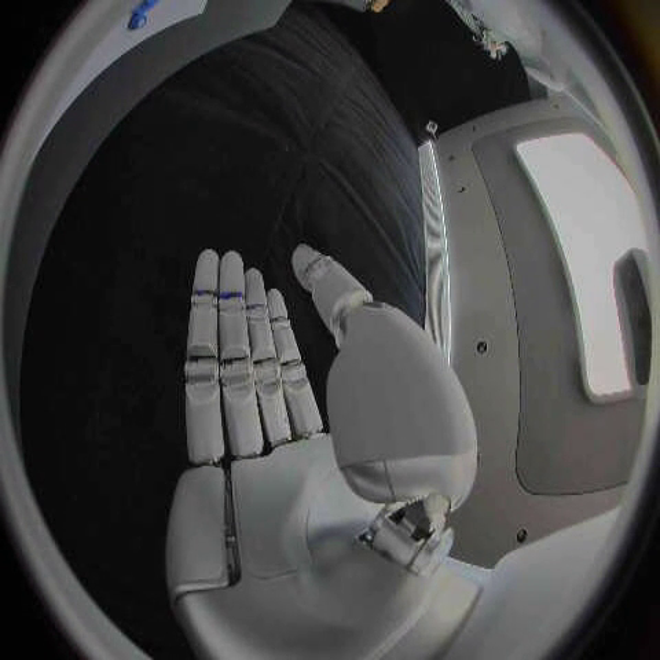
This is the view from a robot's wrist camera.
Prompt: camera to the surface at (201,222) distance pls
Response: Looks like 43.7 cm.

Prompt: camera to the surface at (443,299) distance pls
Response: Looks like 129.9 cm.

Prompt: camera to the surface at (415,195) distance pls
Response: Looks like 144.1 cm.

